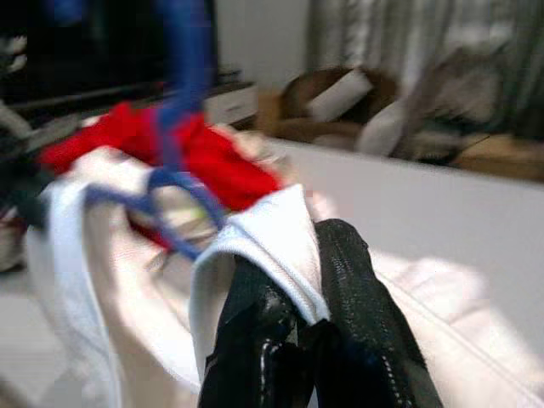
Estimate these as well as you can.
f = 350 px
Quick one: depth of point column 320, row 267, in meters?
Approx. 0.067 meters.
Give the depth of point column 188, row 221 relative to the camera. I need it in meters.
Approx. 0.411 meters.
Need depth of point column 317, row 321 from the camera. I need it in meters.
Approx. 0.061 meters.
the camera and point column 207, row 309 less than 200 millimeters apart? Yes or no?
Yes.
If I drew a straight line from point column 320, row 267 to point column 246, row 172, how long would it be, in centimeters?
Approx. 46.0 centimeters.
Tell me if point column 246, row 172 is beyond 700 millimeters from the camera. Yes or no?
No.
